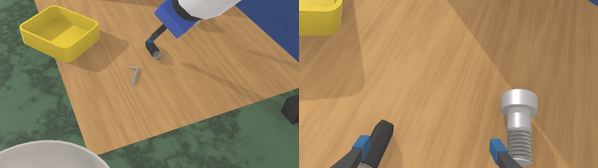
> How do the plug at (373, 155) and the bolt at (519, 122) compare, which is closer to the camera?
plug
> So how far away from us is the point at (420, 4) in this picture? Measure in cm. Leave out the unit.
26.4
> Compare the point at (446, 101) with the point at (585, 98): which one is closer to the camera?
point at (446, 101)
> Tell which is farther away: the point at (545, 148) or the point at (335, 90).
point at (545, 148)
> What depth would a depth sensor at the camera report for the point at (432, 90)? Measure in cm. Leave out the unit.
22.7
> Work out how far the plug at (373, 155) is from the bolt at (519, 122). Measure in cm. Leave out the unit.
12.1
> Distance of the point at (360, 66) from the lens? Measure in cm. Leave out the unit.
20.9
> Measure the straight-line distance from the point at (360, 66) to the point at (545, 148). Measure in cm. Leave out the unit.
18.4
